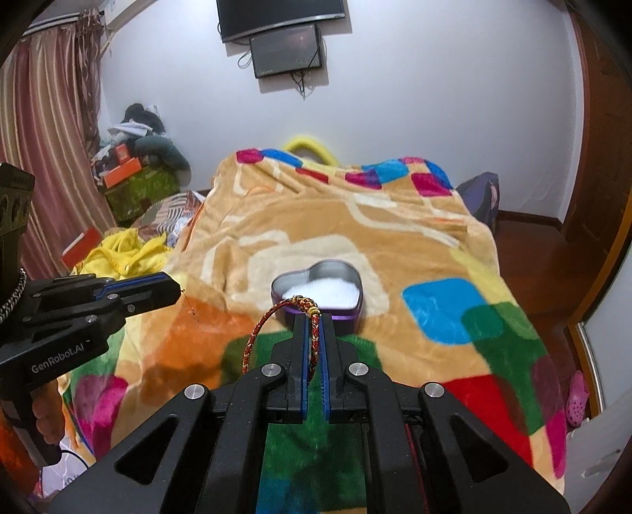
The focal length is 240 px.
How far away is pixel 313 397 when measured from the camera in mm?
181

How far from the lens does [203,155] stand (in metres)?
1.495

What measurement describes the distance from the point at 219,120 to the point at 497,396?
1.733m

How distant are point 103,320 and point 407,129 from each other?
4.893 ft

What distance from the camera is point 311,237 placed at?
372 mm

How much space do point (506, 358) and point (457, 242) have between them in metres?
0.281

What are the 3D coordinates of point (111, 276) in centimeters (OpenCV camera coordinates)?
(-54.1, 4.0, 51.1)

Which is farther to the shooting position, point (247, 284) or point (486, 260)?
point (486, 260)

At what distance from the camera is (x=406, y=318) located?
0.776ft

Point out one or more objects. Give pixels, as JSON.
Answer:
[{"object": "screen", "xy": [288, 44]}, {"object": "thin chain", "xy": [190, 307]}]

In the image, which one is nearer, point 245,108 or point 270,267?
point 270,267

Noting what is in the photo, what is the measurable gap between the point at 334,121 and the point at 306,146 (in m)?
0.224

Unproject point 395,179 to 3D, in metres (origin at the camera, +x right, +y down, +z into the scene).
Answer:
(0.262, -0.248, 0.672)

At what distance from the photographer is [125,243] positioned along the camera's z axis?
59.2 cm

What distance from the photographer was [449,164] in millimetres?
1224

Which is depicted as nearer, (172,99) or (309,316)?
(309,316)

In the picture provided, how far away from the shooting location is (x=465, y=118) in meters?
1.013

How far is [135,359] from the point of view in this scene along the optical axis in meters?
0.209
